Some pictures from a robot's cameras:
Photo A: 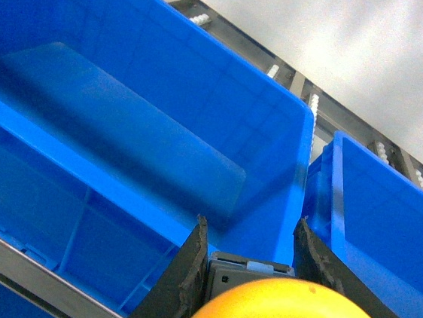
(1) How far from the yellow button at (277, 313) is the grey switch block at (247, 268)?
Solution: 35 millimeters
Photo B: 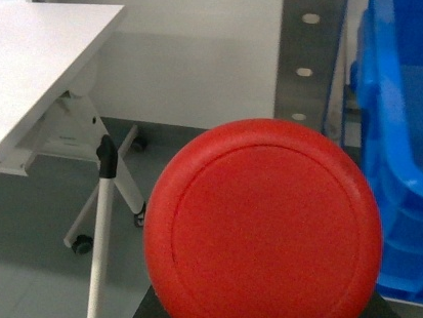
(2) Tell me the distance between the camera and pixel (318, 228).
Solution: 62 millimeters
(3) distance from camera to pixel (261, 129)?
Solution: 64 millimeters
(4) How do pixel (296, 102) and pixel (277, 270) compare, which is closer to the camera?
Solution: pixel (277, 270)
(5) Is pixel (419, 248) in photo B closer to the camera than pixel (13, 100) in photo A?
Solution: yes
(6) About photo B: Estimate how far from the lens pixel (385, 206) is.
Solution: 270 millimeters
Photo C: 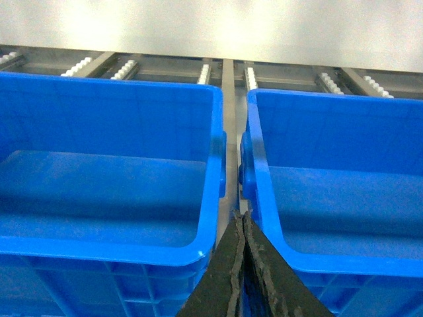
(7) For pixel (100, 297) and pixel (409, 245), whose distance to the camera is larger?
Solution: pixel (409, 245)
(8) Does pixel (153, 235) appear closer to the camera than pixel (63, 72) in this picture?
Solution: yes
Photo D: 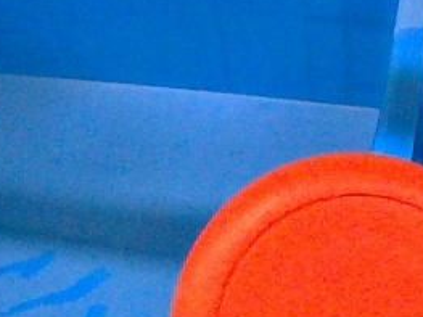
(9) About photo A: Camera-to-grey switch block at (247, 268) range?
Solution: 93 millimeters
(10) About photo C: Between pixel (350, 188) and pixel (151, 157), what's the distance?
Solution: 396 millimeters
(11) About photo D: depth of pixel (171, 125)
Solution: 499 millimeters
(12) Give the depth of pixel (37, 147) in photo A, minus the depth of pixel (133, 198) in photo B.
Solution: -1062 millimeters
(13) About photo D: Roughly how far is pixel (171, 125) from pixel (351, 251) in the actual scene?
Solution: 444 millimeters
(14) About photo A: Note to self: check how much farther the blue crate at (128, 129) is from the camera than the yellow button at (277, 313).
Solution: 418 millimeters
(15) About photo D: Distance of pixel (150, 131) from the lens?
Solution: 501 millimeters
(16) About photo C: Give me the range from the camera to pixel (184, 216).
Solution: 443 millimeters
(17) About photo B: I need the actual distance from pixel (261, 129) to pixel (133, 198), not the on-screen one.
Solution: 1209 millimeters
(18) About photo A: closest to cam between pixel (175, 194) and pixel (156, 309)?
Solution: pixel (156, 309)
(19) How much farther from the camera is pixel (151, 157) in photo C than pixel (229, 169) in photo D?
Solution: 69 millimeters
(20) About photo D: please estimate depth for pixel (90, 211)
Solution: 462 millimeters
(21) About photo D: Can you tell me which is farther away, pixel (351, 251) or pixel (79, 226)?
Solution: pixel (79, 226)
